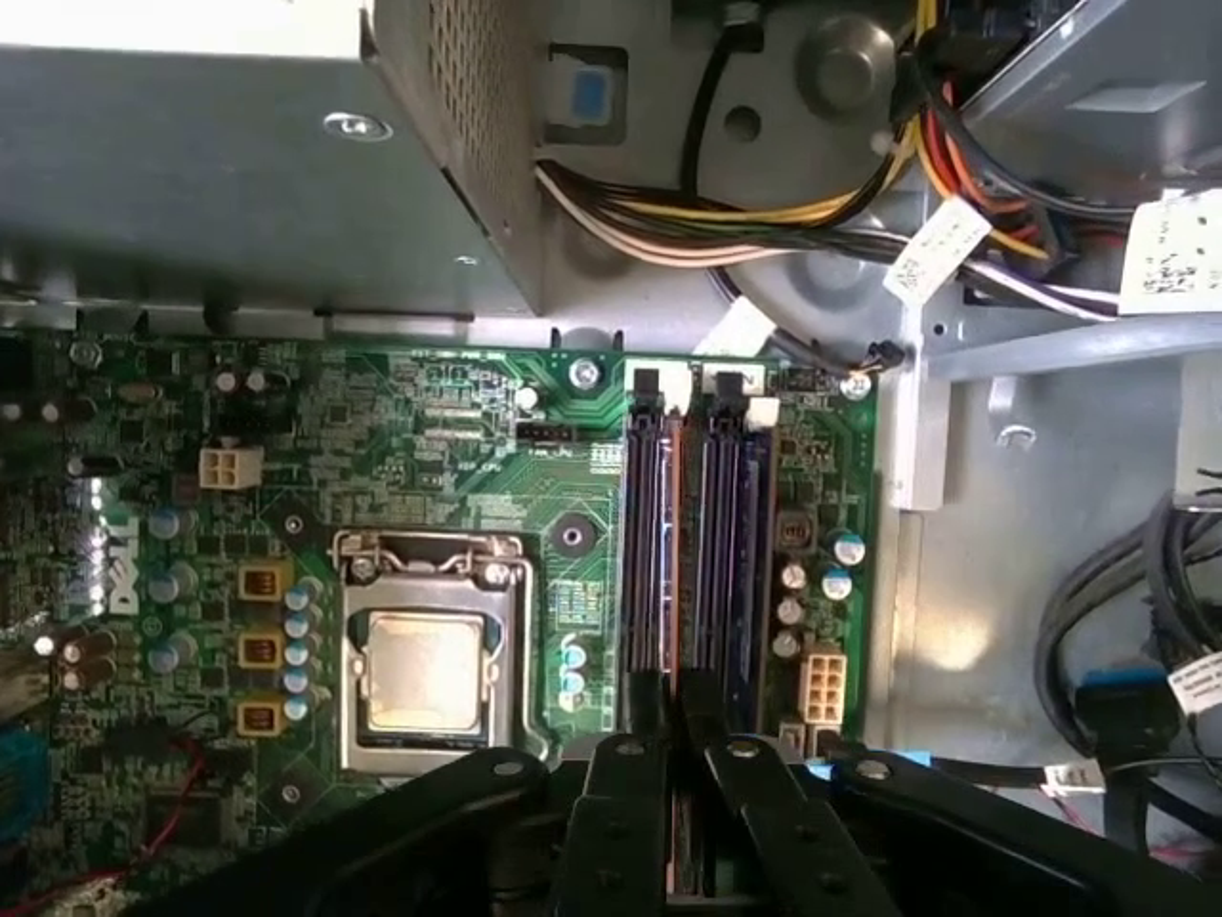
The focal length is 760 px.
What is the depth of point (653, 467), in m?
0.196
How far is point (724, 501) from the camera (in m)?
0.193
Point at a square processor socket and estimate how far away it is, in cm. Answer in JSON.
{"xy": [422, 658], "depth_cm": 20.1}
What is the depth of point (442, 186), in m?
0.090
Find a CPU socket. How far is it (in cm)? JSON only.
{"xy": [440, 602], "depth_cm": 20.0}
